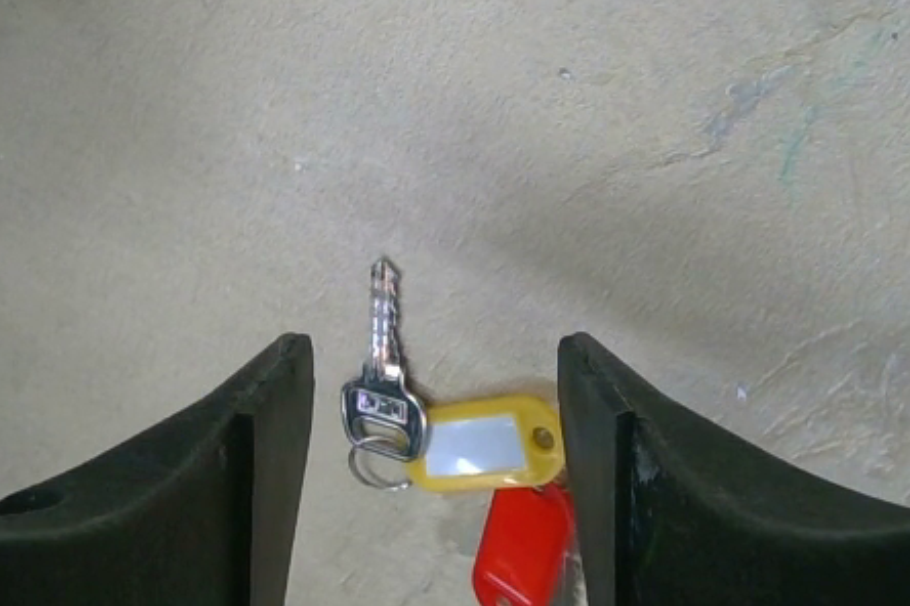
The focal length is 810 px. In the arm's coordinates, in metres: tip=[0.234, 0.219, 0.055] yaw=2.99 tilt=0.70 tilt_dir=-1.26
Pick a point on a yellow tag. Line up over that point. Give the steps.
Yellow tag: pixel (497, 443)
Spot straight below the gripper: (502, 283)
Gap right in the picture: about 0.001 m
Gap up in the picture: about -0.038 m
Picture right, in the arm's axes = (cos(yaw), sin(yaw)) = (cos(2.99), sin(2.99)) = (-0.989, 0.151)
Picture up, in the arm's axes = (-sin(yaw), cos(yaw)) = (-0.151, -0.989)
Move = gap right * picture right + gap up * picture up = 0.001 * (-0.989, 0.151) + (-0.038) * (-0.151, -0.989) = (0.005, 0.038) m
Target = tip + move = (0.234, 0.219) + (0.005, 0.038) = (0.239, 0.257) m
Length of the move = sqrt(0.005^2 + 0.038^2) = 0.038 m
Already lined up (within 0.02 m)? 0.038 >= 0.02, so no
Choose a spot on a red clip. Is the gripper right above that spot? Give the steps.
Red clip: pixel (529, 525)
Spot straight below the gripper: (502, 283)
Gap right in the picture: about 0.009 m
Gap up in the picture: about -0.060 m
Picture right, in the arm's axes = (cos(yaw), sin(yaw)) = (cos(2.99), sin(2.99)) = (-0.989, 0.151)
Picture up, in the arm's axes = (-sin(yaw), cos(yaw)) = (-0.151, -0.989)
Move = gap right * picture right + gap up * picture up = 0.009 * (-0.989, 0.151) + (-0.060) * (-0.151, -0.989) = (0.000, 0.061) m
Target = tip + move = (0.234, 0.219) + (0.000, 0.061) = (0.234, 0.280) m
Length of the move = sqrt(0.000^2 + 0.061^2) = 0.061 m
Lined up (within 0.02 m)? 0.061 >= 0.02, so no
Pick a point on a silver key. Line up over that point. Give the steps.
Silver key: pixel (382, 416)
Spot straight below the gripper: (502, 283)
Gap right in the picture: about -0.031 m
Gap up in the picture: about -0.038 m
Picture right, in the arm's axes = (cos(yaw), sin(yaw)) = (cos(2.99), sin(2.99)) = (-0.989, 0.151)
Picture up, in the arm's axes = (-sin(yaw), cos(yaw)) = (-0.151, -0.989)
Move = gap right * picture right + gap up * picture up = -0.031 * (-0.989, 0.151) + (-0.038) * (-0.151, -0.989) = (0.036, 0.033) m
Target = tip + move = (0.234, 0.219) + (0.036, 0.033) = (0.270, 0.252) m
Length of the move = sqrt(0.036^2 + 0.033^2) = 0.049 m
Already lined up (within 0.02 m)? 0.049 >= 0.02, so no
